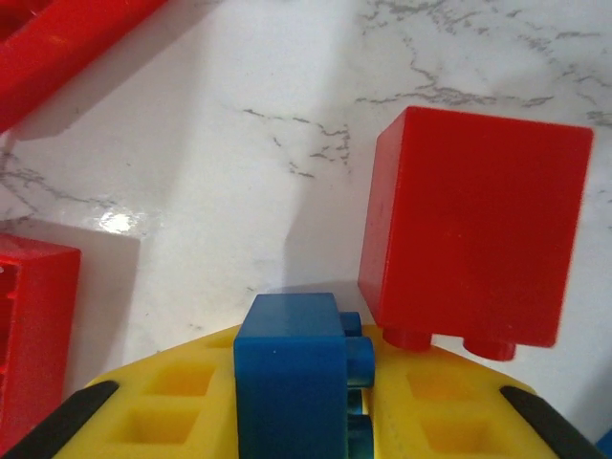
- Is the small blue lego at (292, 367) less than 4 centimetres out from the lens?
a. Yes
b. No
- b
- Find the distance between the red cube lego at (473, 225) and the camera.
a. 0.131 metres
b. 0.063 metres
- b
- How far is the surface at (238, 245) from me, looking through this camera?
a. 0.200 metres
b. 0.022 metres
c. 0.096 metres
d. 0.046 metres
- c
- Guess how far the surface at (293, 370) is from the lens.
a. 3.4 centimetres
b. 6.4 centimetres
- b
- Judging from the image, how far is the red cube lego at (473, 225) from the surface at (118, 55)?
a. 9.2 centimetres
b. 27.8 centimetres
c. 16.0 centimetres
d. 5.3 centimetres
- a
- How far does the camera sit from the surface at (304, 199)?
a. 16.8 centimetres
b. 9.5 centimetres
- b
